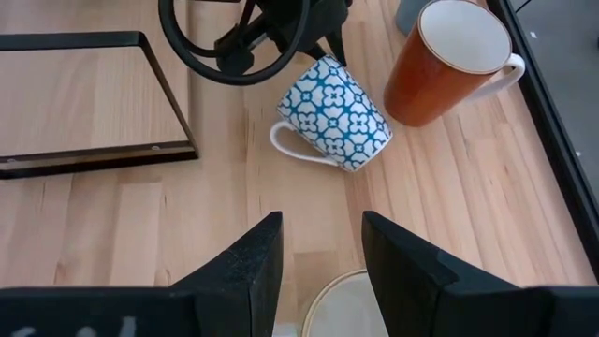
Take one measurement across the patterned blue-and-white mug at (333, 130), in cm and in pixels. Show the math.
True span ≈ 11.0 cm
Edge pixels: (290, 87), (366, 163)
Span in pixels = √((366 - 290)² + (163 - 87)²) = 107 px
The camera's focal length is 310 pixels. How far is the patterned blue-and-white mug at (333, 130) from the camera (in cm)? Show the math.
Distance = focal length × true span / span in pixels = 310 × 11.0 / 107 = 31.9 cm
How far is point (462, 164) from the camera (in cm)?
37.8
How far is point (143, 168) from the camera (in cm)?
33.2
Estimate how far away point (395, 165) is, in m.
0.367
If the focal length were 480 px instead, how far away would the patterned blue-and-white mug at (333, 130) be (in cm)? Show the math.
Distance = focal length × true span / span in pixels = 480 × 11.0 / 107 = 49.3 cm
